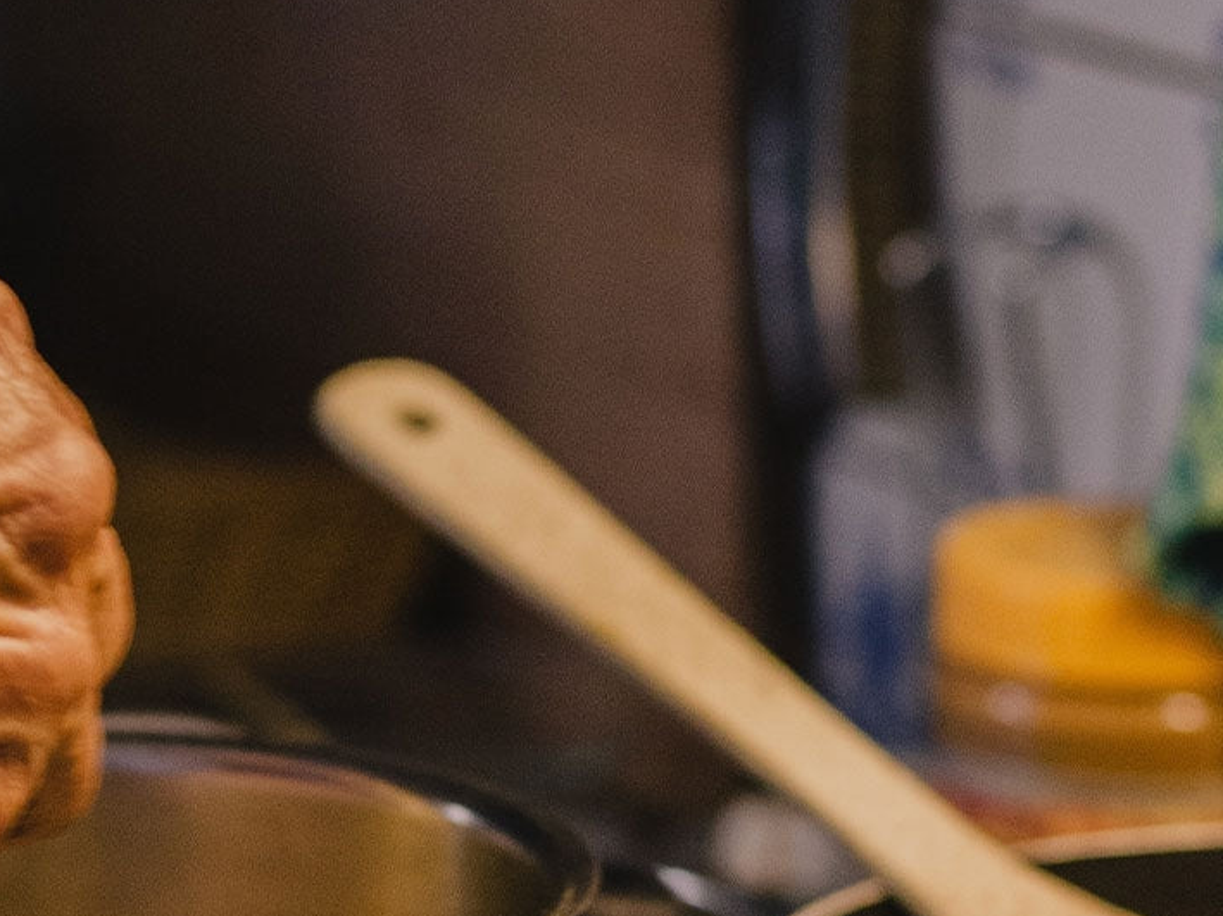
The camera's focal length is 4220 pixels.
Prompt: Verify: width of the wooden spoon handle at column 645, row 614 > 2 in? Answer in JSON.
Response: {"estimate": false}

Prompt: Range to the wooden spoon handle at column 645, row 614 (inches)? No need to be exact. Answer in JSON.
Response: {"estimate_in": 36}

